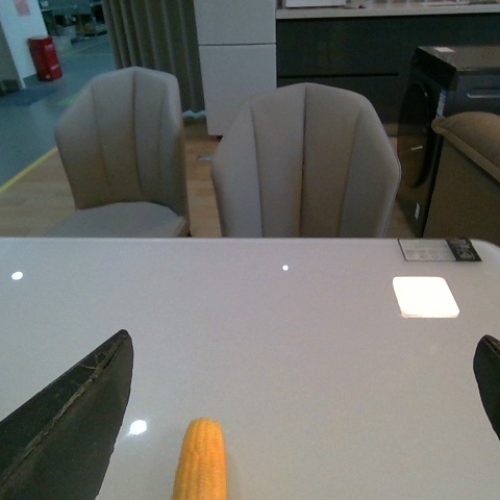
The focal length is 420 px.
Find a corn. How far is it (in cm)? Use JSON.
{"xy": [200, 458], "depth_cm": 37.2}
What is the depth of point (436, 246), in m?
0.774
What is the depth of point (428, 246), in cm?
77.5
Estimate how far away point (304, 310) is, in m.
0.635
